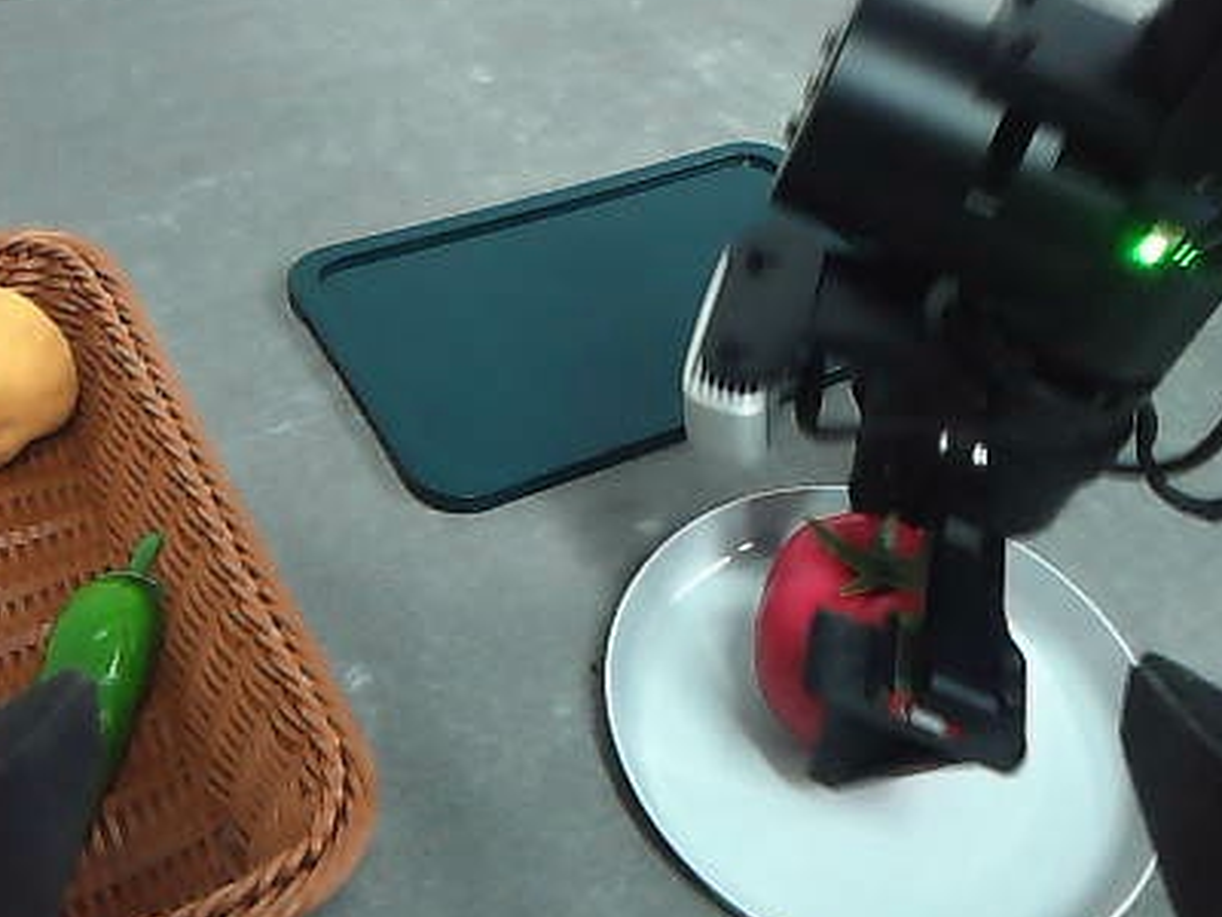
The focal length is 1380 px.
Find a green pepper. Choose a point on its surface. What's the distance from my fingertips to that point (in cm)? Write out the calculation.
Where the fingertips would meet: at (629, 702), depth ≈ 12.3 cm
Green pepper: at (102, 640), depth ≈ 41.5 cm
Forward = object depth - fingertip depth = 41.5 - 12.3 = 29.2 cm
Right of the fingertips ≈ -15.5 cm
Down from the fingertips ≈ 5.1 cm
Distance = sqrt(forward^2 + right^2 + down^2) = sqrt(29.2^2 + (-15.5)^2 + 5.1^2) = 33.4 cm
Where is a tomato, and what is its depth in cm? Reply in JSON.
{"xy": [844, 563], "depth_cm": 43.3}
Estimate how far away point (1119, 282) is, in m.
0.32
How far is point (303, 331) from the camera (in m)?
0.59
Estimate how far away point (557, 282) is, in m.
0.62
